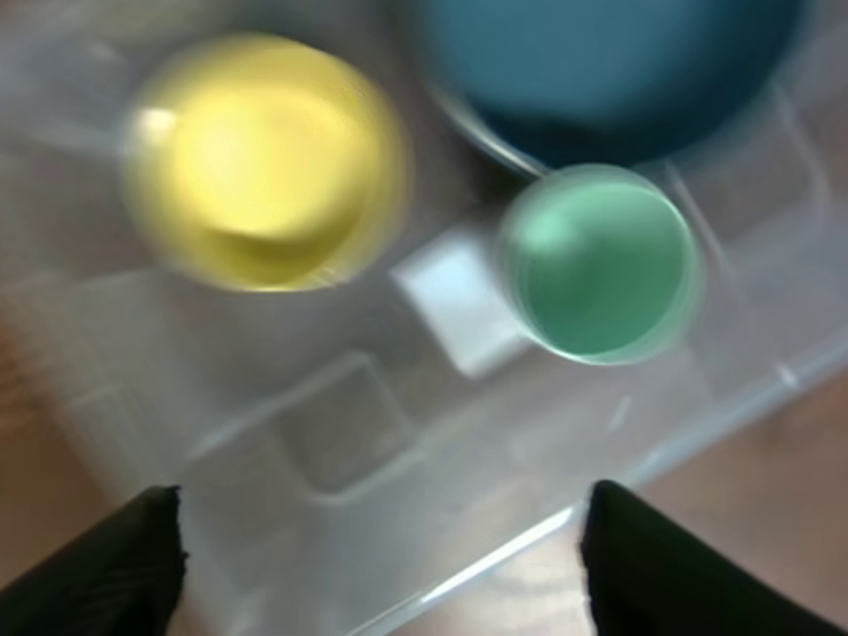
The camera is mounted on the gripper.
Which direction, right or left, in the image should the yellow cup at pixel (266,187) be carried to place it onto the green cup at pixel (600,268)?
right
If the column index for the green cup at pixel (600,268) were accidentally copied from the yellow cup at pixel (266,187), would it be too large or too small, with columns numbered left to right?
too small
